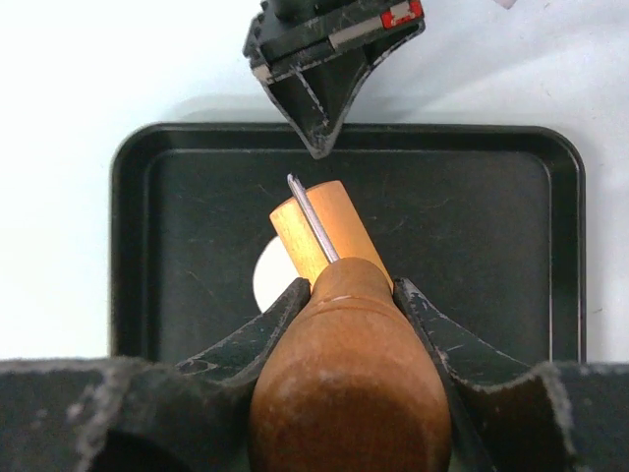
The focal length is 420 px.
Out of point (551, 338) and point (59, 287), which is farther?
point (59, 287)

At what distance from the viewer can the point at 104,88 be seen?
0.341m

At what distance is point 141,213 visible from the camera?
13.05 inches

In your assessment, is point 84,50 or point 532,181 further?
point 84,50

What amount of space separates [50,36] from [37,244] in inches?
6.31

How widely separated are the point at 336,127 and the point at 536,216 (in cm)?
17.0

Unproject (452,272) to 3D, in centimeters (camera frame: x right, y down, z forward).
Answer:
(10.7, 2.8, 31.8)

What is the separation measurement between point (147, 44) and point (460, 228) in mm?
281

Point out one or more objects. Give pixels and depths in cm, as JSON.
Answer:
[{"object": "handle", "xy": [352, 374], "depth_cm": 6.2}, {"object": "dough", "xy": [273, 275], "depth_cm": 32.4}]

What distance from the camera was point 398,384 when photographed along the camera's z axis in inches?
2.45

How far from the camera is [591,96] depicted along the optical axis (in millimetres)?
315

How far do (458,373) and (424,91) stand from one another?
0.967ft

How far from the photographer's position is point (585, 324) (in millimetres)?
288

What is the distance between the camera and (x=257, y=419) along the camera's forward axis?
6.4 centimetres

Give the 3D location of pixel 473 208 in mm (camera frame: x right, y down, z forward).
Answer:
(124, -21, 318)

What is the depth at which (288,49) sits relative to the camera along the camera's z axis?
227mm

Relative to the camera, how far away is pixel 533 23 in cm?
31.9
